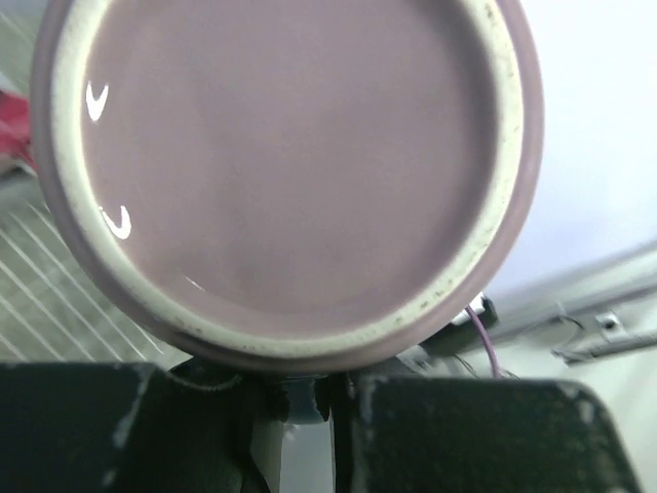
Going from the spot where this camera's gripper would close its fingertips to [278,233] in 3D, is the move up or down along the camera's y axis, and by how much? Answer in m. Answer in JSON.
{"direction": "up", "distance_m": 0.020}

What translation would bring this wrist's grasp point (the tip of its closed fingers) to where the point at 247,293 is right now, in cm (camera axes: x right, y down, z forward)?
(-0.9, -1.0, -7.5)

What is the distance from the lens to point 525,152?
68 millimetres

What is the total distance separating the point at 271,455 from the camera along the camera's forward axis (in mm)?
63

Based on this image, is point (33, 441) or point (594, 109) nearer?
point (33, 441)

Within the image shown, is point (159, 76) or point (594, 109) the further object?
point (594, 109)

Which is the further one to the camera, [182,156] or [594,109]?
[594,109]

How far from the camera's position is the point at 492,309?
20.19 inches

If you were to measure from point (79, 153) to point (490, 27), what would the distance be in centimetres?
7.3

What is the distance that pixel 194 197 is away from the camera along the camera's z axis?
0.07m

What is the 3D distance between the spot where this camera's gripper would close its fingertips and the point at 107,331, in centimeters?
51.3

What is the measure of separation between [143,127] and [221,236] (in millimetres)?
24

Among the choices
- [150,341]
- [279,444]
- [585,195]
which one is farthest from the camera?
[585,195]

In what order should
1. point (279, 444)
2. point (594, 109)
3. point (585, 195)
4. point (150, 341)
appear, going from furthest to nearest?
point (585, 195) > point (594, 109) > point (150, 341) > point (279, 444)

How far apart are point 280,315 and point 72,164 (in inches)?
1.78

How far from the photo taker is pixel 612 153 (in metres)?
0.76

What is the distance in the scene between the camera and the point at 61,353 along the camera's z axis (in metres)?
0.49

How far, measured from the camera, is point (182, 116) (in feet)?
0.24

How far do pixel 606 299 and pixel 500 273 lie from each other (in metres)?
0.21

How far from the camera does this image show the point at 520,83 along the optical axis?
66 millimetres

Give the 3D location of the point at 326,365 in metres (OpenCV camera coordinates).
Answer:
(0.000, 0.021, 0.072)

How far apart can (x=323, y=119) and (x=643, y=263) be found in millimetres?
1037

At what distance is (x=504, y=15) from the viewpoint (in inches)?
2.56

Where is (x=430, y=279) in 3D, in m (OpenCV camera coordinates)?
(0.018, 0.005, 0.071)

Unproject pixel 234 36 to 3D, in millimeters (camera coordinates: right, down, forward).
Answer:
(-17, -38, 72)

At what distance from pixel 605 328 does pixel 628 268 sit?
0.495 ft

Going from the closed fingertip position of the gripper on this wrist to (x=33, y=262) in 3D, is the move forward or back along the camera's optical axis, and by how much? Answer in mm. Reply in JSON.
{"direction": "forward", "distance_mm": 356}
